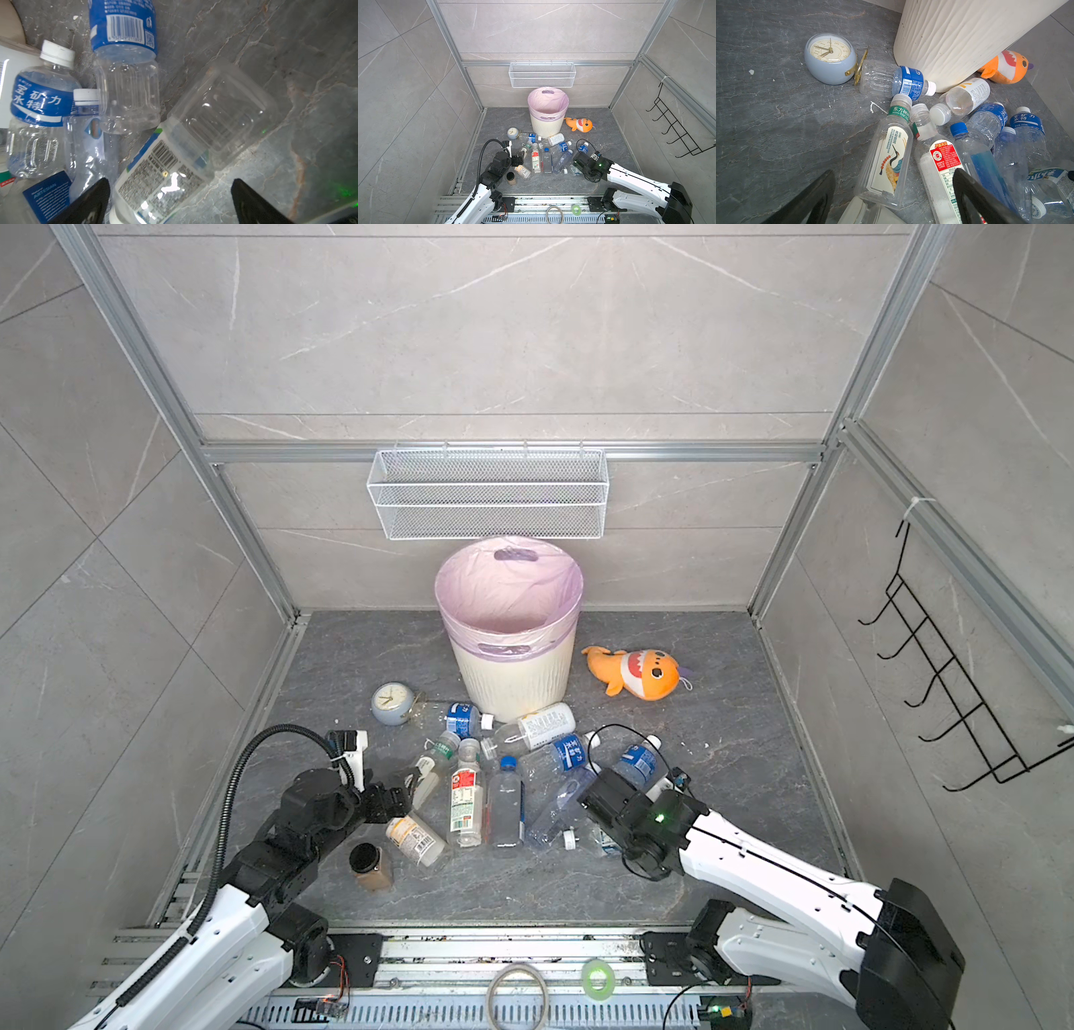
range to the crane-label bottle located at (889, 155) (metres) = 0.162
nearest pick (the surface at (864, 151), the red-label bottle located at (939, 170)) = red-label bottle located at (939, 170)
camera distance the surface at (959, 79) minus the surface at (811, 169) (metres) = 0.121
